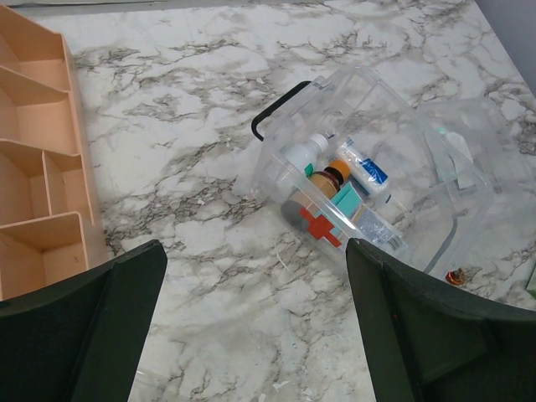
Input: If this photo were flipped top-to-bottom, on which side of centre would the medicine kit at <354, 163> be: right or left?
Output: right
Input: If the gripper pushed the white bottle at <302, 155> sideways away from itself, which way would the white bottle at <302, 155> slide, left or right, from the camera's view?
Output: right
